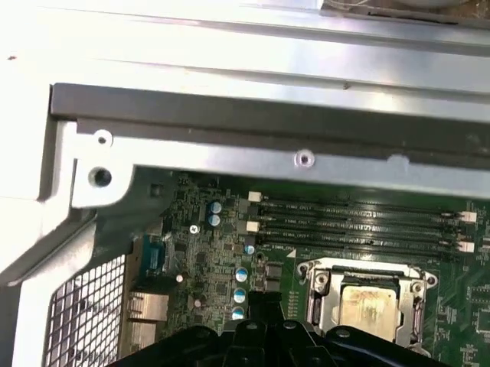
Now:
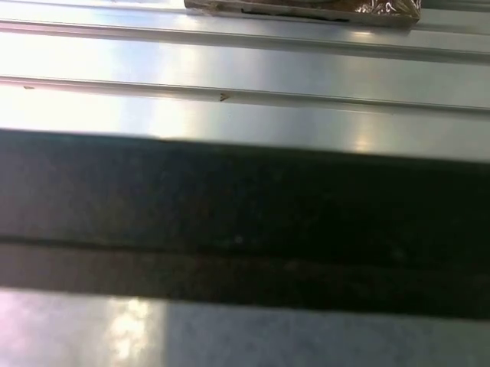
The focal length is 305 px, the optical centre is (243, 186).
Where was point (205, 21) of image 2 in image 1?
[336, 22]
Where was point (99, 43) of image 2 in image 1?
[247, 37]
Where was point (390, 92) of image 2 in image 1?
[487, 86]
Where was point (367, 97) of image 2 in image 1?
[468, 90]
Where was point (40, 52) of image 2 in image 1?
[198, 43]
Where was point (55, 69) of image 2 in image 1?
[211, 58]
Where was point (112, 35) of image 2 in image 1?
[258, 30]
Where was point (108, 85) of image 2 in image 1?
[256, 73]
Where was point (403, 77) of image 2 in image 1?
out of view
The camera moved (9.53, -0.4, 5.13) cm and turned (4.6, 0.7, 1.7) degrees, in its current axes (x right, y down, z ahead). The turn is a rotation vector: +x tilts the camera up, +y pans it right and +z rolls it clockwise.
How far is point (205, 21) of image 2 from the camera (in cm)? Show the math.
Match in image 1: (336, 22)
Lens distortion: small
Corrected for the turn = (336, 22) rotated by (-4.6, -0.7, -1.7) degrees = (324, 50)
Disparity in x = 324 - 205 = 119 px
Pixels from centre = 324 - 243 = 81 px
Depth = (focal length * move right - pixels from centre * move ahead) / disparity = (305 * 9.53 - 81 * 5.13) / 119 = (2906.65 - 415.53) / 119 = 2491.12 / 119 = 20.9 cm
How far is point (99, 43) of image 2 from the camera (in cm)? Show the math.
Match in image 1: (247, 37)
Lens distortion: small
Corrected for the turn = (247, 37) rotated by (-4.6, -0.7, -1.7) degrees = (239, 66)
Disparity in x = 239 - 99 = 140 px
Pixels from centre = 239 - 243 = -4 px
Depth = (focal length * move right - pixels from centre * move ahead) / disparity = (305 * 9.53 - (-4) * 5.13) / 140 = (2906.65 - (-20.52)) / 140 = 2927.17 / 140 = 20.9 cm
